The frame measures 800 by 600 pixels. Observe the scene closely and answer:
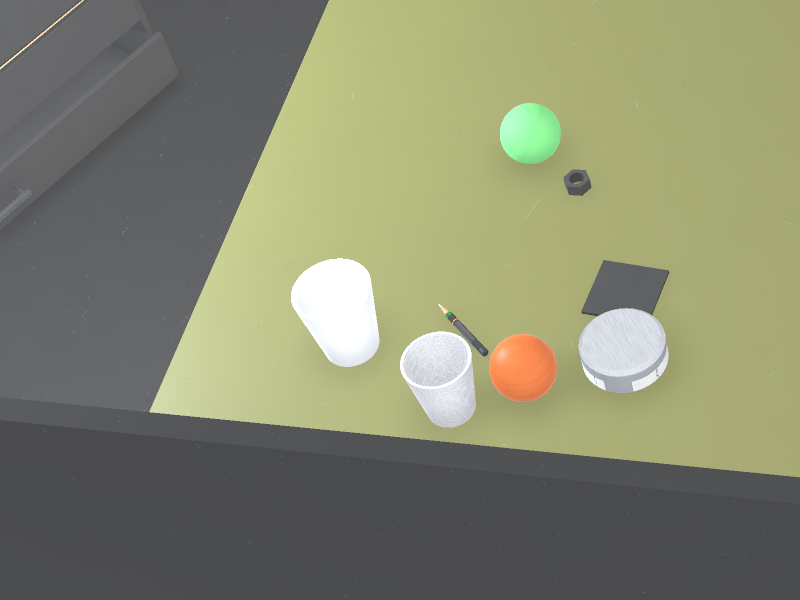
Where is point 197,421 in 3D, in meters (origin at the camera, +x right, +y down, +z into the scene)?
(-0.144, 0.086, 1.282)

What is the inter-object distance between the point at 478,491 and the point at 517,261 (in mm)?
708

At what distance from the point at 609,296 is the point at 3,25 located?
1.47 meters

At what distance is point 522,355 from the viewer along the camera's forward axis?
1.74 metres

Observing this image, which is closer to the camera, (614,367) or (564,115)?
(614,367)

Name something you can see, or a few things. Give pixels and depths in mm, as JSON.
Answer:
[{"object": "ball", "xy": [523, 368], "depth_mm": 1733}]

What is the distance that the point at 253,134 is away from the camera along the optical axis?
308.5 cm

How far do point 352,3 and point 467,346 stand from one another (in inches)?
26.08

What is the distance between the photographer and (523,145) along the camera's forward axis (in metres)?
1.95

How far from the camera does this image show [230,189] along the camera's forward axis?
300.9 cm

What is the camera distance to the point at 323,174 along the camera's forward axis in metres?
2.06

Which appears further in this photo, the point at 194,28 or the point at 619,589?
the point at 194,28

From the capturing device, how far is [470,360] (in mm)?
1730

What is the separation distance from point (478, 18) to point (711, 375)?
625 millimetres

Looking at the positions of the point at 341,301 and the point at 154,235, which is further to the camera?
the point at 154,235

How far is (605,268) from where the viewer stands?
186.5 centimetres

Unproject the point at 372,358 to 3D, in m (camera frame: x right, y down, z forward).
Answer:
(-0.028, 0.060, 1.862)

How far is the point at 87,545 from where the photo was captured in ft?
4.75
